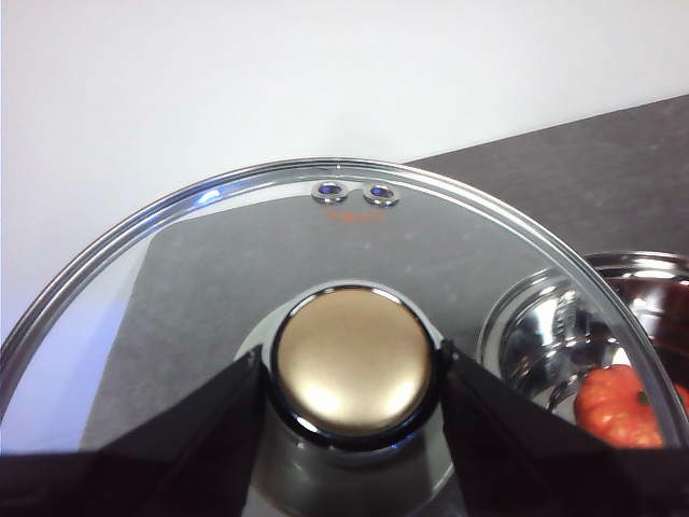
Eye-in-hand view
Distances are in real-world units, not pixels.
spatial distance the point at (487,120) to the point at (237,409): 0.81 meters.
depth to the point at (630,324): 0.19 meters.
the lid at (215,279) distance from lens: 0.66 meters.
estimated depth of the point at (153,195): 0.81 meters.
